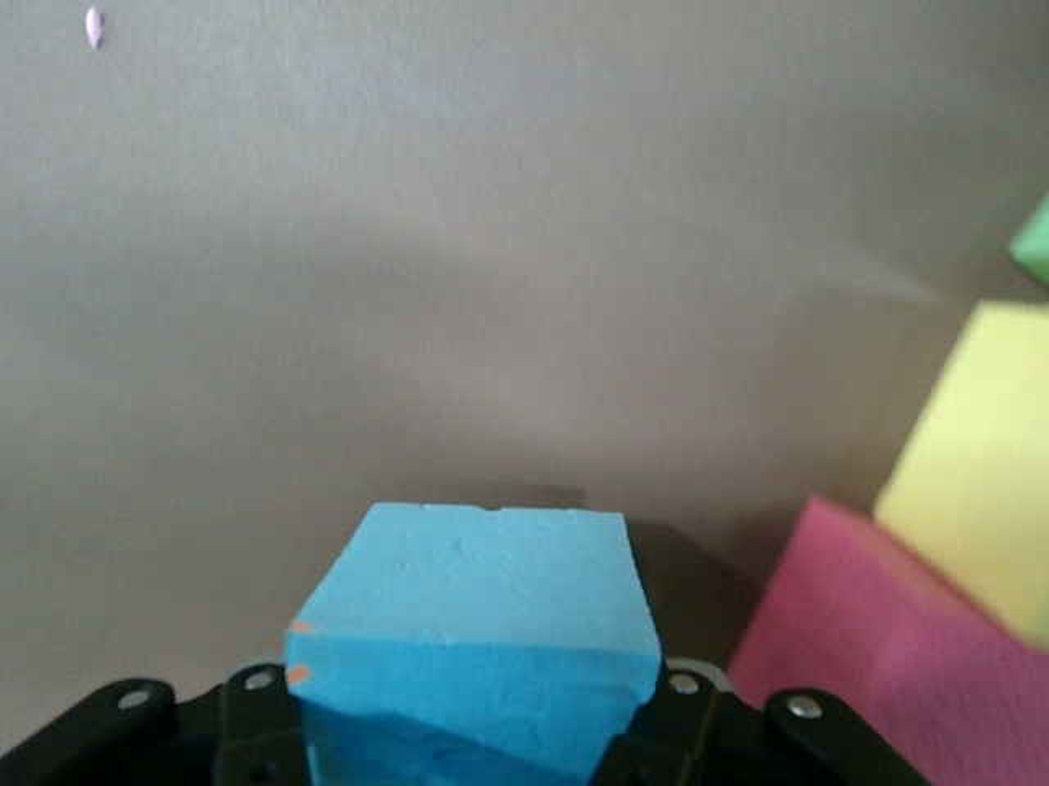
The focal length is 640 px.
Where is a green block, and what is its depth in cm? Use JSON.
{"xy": [1021, 249], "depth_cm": 15.9}
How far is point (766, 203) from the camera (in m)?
0.16
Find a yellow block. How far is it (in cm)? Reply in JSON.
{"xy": [962, 498], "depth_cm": 14.9}
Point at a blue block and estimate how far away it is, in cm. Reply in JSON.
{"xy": [476, 645], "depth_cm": 10.0}
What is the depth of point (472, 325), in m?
0.17
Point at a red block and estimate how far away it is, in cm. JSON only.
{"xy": [854, 621], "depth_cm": 14.0}
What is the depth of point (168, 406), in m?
0.18
